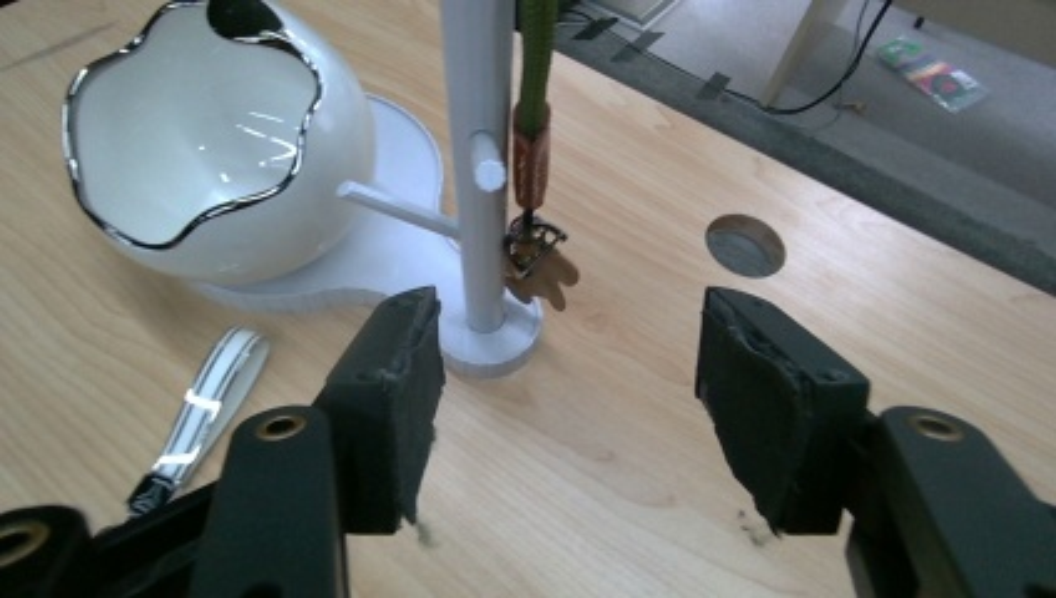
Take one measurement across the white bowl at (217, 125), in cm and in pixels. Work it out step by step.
Actual span ~ 12.4 cm
Edges: (107, 236), (339, 56)
Span in the image = sqrt((339 - 107)**2 + (236 - 56)**2) = 294 px
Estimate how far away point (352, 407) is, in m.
0.069
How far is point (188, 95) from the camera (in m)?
0.279
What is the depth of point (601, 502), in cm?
24.5
